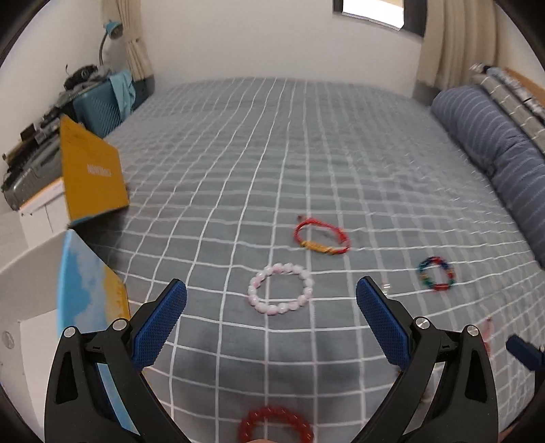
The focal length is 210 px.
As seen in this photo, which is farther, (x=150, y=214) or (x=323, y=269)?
(x=150, y=214)

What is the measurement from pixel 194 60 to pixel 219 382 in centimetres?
124.2

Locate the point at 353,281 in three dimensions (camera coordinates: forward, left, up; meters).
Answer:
(0.235, -0.100, -0.071)

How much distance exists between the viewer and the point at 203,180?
0.390 meters

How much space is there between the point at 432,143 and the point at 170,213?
848 millimetres

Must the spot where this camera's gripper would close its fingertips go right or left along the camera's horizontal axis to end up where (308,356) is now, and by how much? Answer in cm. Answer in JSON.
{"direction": "right", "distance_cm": 3.8}

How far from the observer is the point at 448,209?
0.335 m

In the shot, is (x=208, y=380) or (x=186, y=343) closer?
(x=208, y=380)

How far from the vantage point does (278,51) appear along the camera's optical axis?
756 mm

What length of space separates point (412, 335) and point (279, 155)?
44.4cm

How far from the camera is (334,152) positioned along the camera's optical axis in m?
0.470

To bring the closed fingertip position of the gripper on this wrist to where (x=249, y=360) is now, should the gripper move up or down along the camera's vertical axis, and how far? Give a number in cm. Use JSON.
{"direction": "down", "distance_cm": 10.3}

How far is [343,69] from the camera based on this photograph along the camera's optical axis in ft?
2.568

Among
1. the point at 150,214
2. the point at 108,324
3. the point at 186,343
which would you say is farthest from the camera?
the point at 150,214

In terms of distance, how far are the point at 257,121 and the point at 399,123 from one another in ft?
1.816

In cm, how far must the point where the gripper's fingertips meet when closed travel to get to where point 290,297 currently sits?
11.0

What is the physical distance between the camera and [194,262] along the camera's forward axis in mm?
257

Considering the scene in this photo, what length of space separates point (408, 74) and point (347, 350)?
124.7 centimetres

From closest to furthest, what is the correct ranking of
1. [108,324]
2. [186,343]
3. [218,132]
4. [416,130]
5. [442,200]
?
[108,324] → [186,343] → [442,200] → [218,132] → [416,130]

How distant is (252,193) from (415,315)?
1.022ft

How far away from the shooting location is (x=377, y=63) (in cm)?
71.7

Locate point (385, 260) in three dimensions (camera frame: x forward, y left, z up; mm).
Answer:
(256, -157, -50)

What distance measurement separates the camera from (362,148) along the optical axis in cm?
49.5

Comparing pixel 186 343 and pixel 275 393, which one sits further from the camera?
pixel 186 343

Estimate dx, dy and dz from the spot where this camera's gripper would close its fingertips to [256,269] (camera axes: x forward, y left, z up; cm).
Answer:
(12.2, 1.8, -2.1)

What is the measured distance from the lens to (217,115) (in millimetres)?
661

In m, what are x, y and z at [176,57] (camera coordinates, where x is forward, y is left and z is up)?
(0.766, 0.505, 0.887)
